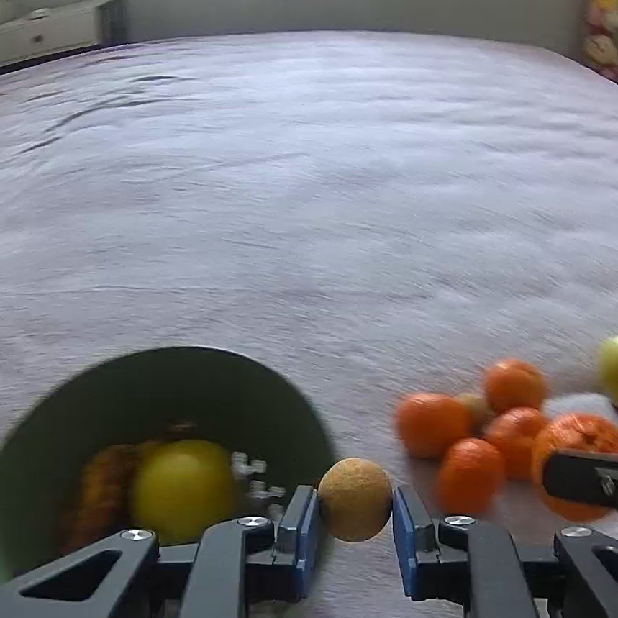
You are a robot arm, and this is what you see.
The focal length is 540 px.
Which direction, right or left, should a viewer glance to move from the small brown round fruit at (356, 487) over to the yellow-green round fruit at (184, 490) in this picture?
left
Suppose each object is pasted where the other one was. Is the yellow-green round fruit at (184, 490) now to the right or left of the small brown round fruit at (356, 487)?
right
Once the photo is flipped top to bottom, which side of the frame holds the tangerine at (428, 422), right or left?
right
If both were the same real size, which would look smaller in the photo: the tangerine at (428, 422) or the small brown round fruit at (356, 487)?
the tangerine
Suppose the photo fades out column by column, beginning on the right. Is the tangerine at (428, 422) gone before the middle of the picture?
yes
